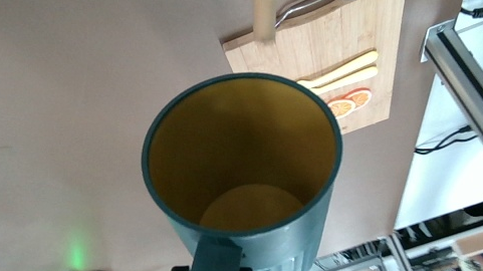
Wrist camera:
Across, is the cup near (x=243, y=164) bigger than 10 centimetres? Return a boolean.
False
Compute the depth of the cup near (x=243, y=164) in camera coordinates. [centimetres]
It's 23.1 centimetres away.
